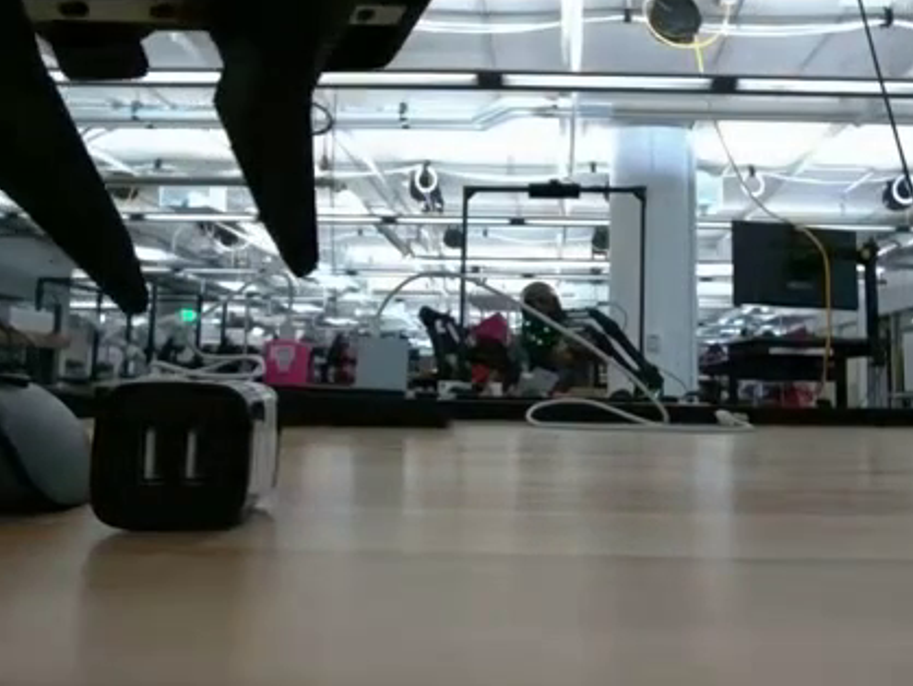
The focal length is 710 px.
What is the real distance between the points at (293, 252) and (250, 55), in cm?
5.5
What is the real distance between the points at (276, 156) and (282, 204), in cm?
1.3
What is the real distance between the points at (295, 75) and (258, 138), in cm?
2.1
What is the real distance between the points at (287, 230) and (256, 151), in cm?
2.8
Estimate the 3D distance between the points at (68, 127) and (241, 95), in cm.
5.5
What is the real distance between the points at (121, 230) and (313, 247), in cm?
4.4
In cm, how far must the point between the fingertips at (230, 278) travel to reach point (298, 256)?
2.0
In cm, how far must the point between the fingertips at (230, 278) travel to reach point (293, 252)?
2.0
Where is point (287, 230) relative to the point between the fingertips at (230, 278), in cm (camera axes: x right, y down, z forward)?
0.9, -1.4, 1.4
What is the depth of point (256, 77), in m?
0.193
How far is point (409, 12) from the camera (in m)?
0.234
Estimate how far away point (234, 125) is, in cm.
21.3
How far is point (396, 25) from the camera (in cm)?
24.1
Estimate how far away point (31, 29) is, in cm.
18.7
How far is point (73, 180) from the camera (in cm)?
15.7
